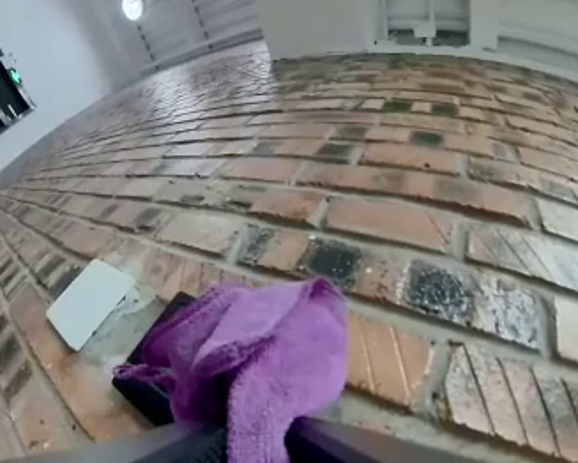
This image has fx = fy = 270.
Pixel (294, 409) appears at a camera distance of 3.3 inches.
The distance separating pixel (488, 246) and pixel (251, 280) is roughly 7.6 inches.
In camera coordinates, pixel (188, 426) has a depth of 2.9 inches.
The z-distance from the camera to pixel (488, 246) is 7.6 inches.
In camera coordinates, pixel (315, 204) has a depth of 10.6 inches.
